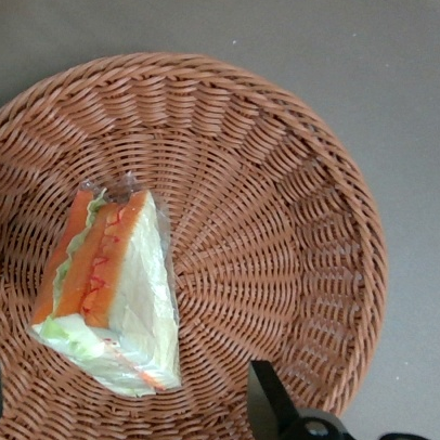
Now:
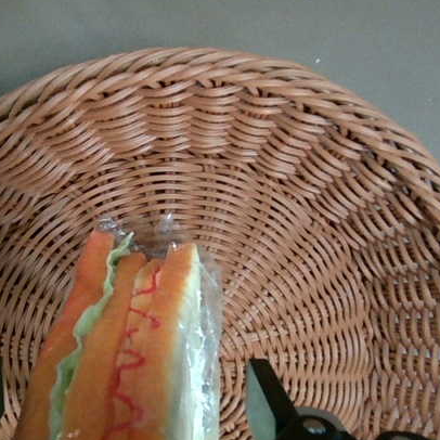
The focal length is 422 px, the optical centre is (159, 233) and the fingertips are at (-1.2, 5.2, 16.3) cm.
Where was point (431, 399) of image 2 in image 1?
[339, 284]
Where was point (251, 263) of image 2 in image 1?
[197, 201]
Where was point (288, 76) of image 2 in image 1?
[195, 64]
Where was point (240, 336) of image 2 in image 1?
[194, 255]
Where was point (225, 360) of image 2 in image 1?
[186, 273]
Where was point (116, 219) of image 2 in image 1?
[95, 181]
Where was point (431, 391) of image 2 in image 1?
[339, 279]
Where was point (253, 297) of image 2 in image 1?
[201, 225]
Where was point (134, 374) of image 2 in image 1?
[102, 266]
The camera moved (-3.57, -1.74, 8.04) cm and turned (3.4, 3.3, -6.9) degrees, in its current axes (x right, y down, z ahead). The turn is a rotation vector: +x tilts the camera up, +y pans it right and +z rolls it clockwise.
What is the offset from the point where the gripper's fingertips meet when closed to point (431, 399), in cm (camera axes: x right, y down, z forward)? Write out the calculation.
Same point in image 1: (339, 284)
Lens distortion: small
Without the rotation = (339, 284) rotated by (-3.4, -3.3, 6.9) degrees = (304, 328)
Shift in x = 304 - 431 = -127 px
Pixels from centre = 304 - 159 = 145 px
Depth = (focal length * move right - pixels from centre * move ahead) / shift = (422 * (-3.57) - 145 * 8.04) / (-127) = (-1506.54 - 1165.8) / (-127) = -2672.34 / (-127) = 21.0 cm
Right of the camera ≈ 13.7 cm
Down from the camera ≈ 8.4 cm
Offset = (right, down, depth) - fingertips = (13.7, 8.4, 21.0) - (-1.2, 5.2, 16.3) = (14.9, 3.2, 4.7) cm
Would closing now pinch that exact spot? no
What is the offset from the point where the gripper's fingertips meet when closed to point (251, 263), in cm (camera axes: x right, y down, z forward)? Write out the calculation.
Same point in image 1: (197, 201)
Lens distortion: small
Without the rotation = (197, 201) rotated by (-3.4, -3.3, 6.9) degrees = (175, 229)
Shift in x = 175 - 251 = -76 px
Pixels from centre = 175 - 159 = 16 px
Depth = (focal length * move right - pixels from centre * move ahead) / shift = (422 * (-3.57) - 16 * 8.04) / (-76) = (-1506.54 - 128.64) / (-76) = -1635.18 / (-76) = 21.5 cm
Right of the camera = (x - centre x) * depth / focal length = (251 - 159) * 21.5 / 422 = 4.7 cm
Down from the camera = (y - centre y) * depth / focal length = (263 - 233) * 21.5 / 422 = 1.5 cm
Offset = (right, down, depth) - fingertips = (4.7, 1.5, 21.5) - (-1.2, 5.2, 16.3) = (5.9, -3.7, 5.2) cm
Would closing now pinch that exact spot? no
